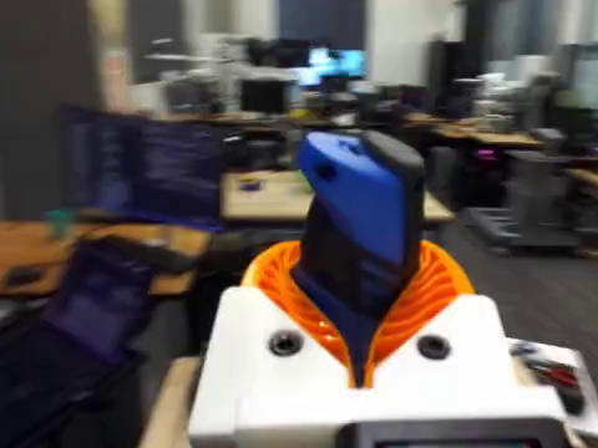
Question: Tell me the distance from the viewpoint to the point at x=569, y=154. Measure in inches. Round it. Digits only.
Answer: 155

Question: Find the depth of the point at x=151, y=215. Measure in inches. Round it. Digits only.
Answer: 64

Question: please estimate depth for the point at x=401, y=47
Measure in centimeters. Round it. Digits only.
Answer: 600

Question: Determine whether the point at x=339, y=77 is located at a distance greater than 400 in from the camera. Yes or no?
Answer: no

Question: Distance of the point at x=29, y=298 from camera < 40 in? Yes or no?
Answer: no

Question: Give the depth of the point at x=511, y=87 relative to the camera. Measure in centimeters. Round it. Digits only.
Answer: 474

